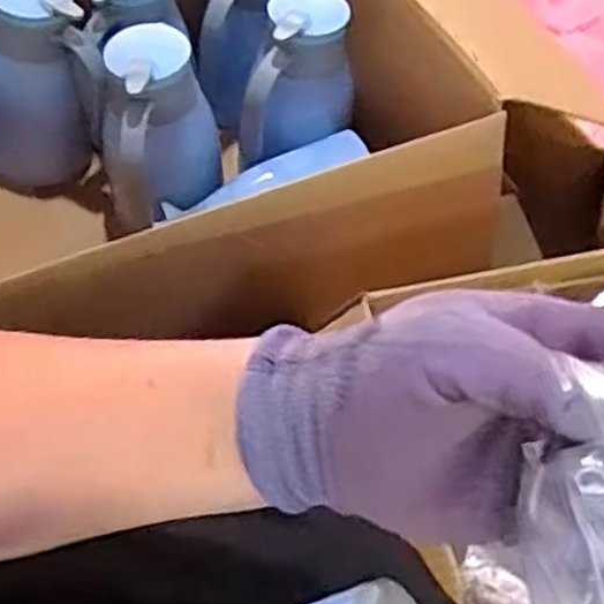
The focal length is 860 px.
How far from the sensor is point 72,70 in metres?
0.931

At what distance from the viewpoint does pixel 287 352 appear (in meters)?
0.314

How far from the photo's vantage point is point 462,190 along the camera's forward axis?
81.7 centimetres

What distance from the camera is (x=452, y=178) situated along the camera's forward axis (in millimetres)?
802

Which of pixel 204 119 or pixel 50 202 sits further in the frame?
pixel 50 202

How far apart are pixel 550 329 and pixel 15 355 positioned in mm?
211

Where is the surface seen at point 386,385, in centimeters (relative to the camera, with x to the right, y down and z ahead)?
(2.6, 2.6, 27.4)

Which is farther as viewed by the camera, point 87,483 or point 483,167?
point 483,167

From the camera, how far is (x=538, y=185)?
42.94 inches

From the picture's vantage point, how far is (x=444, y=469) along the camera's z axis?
11.27 inches

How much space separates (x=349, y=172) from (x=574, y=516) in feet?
1.712

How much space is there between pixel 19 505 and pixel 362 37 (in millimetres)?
714

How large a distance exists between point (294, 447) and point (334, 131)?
0.713 metres

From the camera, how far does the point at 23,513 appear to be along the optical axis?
33.6cm

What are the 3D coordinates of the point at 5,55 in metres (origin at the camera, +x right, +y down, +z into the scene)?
(-0.341, -0.282, 0.945)

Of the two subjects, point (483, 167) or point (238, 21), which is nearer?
point (483, 167)

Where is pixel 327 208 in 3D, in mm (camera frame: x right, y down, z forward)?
(22, -81, 740)

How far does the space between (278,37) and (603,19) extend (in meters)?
0.840

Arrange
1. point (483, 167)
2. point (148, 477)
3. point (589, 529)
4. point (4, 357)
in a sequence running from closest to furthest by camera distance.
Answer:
1. point (589, 529)
2. point (148, 477)
3. point (4, 357)
4. point (483, 167)

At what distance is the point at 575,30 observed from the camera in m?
1.502

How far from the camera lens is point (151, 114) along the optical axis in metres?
0.871

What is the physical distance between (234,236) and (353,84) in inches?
12.26

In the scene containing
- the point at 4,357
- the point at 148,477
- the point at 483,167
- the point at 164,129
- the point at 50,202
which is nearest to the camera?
the point at 148,477
